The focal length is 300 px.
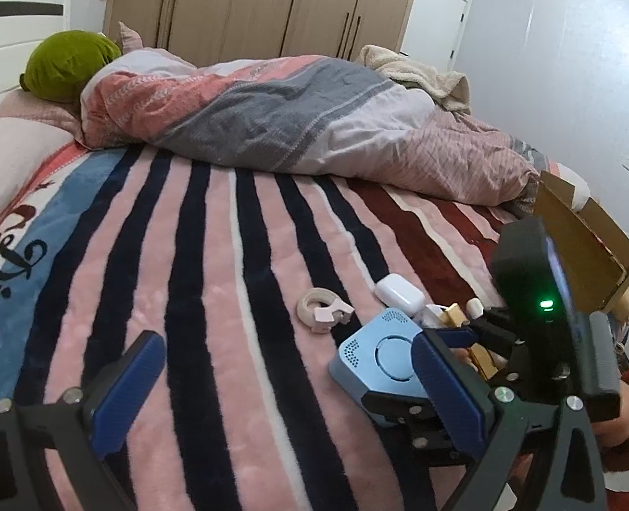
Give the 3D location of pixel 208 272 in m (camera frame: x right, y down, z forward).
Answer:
(-0.099, 0.016, 0.265)

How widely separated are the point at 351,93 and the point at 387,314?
19.49 inches

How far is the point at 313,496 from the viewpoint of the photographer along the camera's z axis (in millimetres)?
142

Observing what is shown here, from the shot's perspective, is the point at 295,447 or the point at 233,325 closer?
the point at 295,447

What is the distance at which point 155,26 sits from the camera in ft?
4.045

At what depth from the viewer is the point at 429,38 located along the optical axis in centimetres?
219.4

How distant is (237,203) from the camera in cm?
37.0

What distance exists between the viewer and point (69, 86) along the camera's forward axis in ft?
1.110

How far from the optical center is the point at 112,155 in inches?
15.55

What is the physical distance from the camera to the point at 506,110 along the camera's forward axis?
1958 mm

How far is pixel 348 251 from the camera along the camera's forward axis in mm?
341

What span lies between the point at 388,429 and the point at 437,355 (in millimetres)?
136

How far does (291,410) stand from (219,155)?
38.9cm

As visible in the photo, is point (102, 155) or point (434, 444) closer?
point (434, 444)

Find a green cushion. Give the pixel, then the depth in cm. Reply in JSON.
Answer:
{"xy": [68, 65], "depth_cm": 31.1}

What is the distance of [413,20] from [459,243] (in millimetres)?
2833

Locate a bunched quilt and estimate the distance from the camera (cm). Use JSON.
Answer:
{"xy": [290, 118], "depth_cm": 43.9}

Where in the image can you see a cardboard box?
(584,243)

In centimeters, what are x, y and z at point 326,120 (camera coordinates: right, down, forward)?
(2.2, -22.0, 44.7)

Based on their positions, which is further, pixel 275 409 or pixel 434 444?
pixel 275 409
